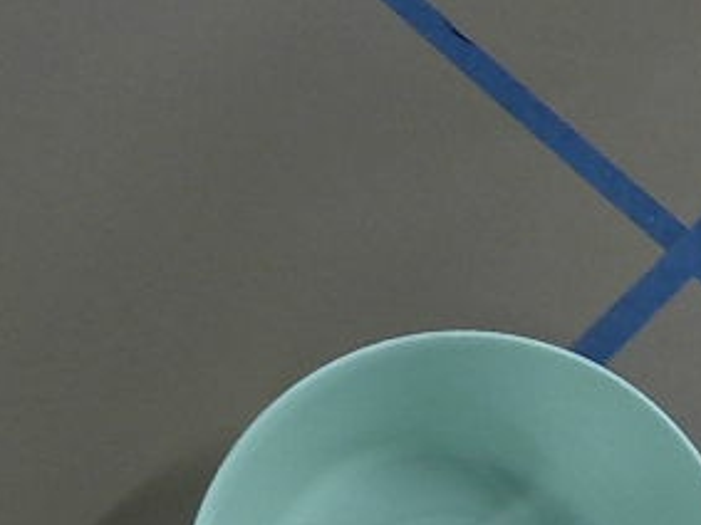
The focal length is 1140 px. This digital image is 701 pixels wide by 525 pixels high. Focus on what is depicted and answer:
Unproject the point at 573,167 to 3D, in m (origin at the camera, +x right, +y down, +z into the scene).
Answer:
(0.063, -0.027, 0.325)

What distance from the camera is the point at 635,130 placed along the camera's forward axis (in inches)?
13.06

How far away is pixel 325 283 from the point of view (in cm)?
30.4

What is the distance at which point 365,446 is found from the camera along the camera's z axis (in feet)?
0.886

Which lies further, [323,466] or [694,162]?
[694,162]

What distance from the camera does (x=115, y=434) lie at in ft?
0.927

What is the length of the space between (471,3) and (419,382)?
13.6cm

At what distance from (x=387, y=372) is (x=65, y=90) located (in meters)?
0.131

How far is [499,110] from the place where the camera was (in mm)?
332

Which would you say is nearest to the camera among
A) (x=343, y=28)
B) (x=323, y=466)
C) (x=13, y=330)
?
(x=323, y=466)

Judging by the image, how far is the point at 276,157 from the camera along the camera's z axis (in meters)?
0.320

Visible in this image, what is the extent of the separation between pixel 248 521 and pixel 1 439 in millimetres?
70

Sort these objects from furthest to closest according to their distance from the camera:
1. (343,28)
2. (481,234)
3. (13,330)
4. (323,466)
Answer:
1. (343,28)
2. (481,234)
3. (13,330)
4. (323,466)

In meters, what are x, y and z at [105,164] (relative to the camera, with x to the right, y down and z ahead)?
(-0.065, -0.026, 0.315)

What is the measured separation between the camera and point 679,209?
32.2 cm

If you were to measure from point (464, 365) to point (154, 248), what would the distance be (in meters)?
0.094

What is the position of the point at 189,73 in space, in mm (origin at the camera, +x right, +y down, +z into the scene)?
(-45, -52, 329)

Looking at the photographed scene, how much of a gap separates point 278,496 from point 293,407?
26 millimetres

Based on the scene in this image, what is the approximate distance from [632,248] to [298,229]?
0.092m

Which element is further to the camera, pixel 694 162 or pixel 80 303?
pixel 694 162

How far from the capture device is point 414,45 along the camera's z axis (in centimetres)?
33.9

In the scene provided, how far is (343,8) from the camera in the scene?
34.3cm

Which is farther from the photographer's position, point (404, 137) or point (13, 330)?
point (404, 137)
